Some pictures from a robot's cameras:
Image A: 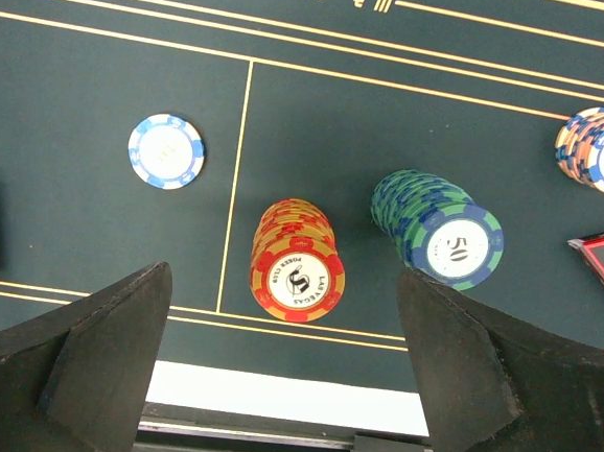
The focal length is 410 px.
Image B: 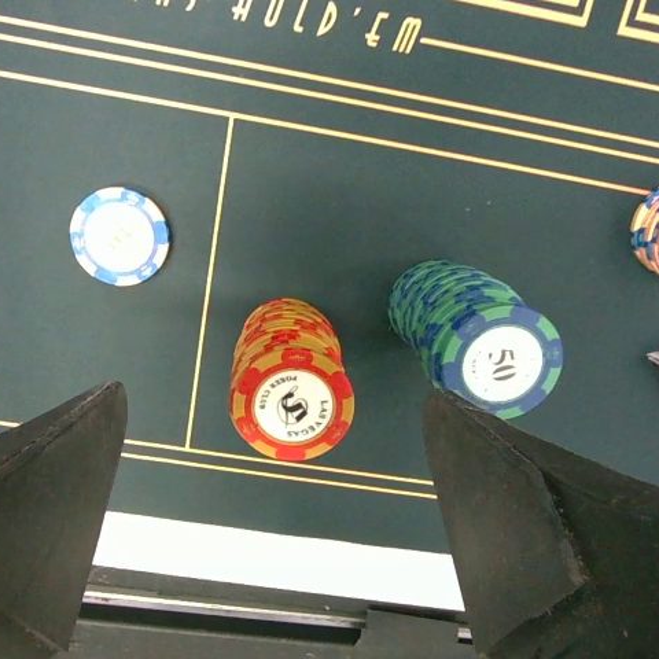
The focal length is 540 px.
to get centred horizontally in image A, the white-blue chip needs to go right.
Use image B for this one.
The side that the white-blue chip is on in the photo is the left.
